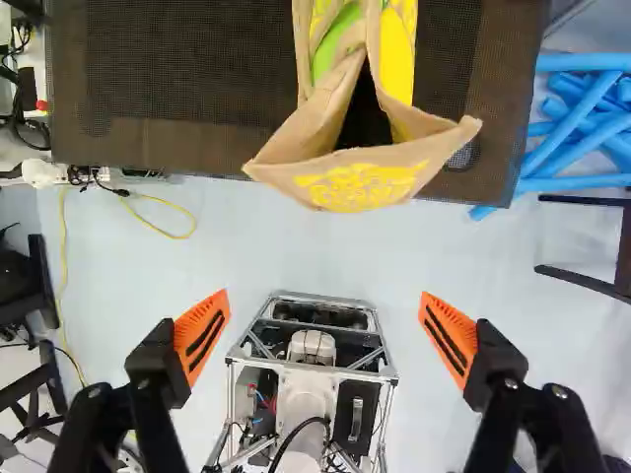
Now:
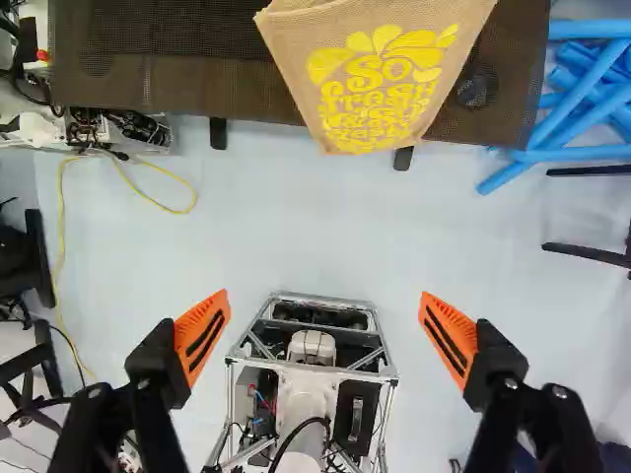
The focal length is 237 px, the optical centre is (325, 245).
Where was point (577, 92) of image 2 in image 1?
[568, 123]
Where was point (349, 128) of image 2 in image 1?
[337, 204]
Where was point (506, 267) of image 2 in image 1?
[500, 289]
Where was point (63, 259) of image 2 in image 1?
[66, 282]
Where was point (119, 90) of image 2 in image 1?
[119, 151]
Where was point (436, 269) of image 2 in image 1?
[431, 291]
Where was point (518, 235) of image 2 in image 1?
[511, 258]
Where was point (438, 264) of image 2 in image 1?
[433, 287]
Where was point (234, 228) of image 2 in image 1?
[233, 253]
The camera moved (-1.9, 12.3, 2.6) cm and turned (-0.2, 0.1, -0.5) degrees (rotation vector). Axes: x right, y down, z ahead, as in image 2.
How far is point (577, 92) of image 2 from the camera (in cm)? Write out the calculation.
In image 1: (568, 123)
Lens distortion: too large to triangulate
Estimated depth: about 88.3 cm
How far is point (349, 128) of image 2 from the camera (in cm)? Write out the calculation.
In image 1: (337, 204)
Lens distortion: small
Without the rotation = (337, 204) rotated by (0.2, -0.1, 0.5) degrees = (337, 203)
Parallax in y = 203 - 128 = 75 px
Pixels from centre = 203 - 245 = -42 px
Depth = (focal length * move down - pixels from centre * move ahead) / parallax = (237 * 12.3 - (-42) * 2.6) / 75 = (2915.1 - (-109.2)) / 75 = 3024.3 / 75 = 40.3 cm
